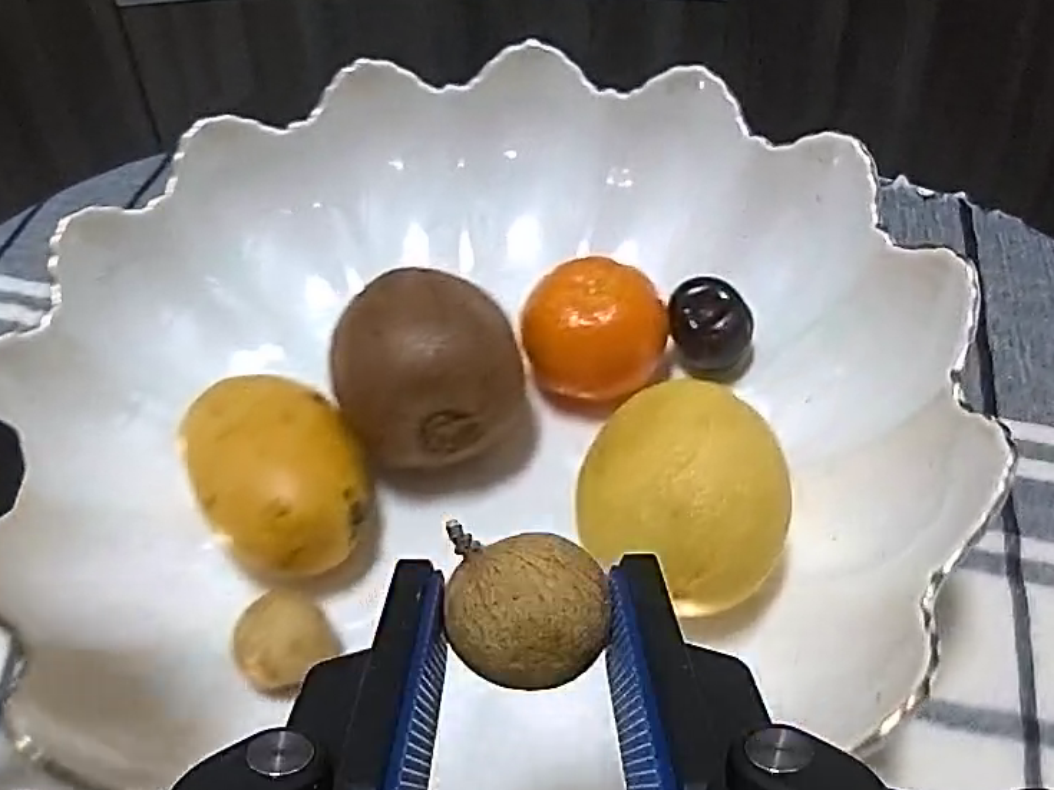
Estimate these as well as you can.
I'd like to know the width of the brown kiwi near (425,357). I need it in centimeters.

Around 5.3 cm

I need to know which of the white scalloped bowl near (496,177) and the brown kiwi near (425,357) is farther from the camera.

The white scalloped bowl

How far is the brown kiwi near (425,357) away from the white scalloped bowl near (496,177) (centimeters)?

Around 10.7 cm

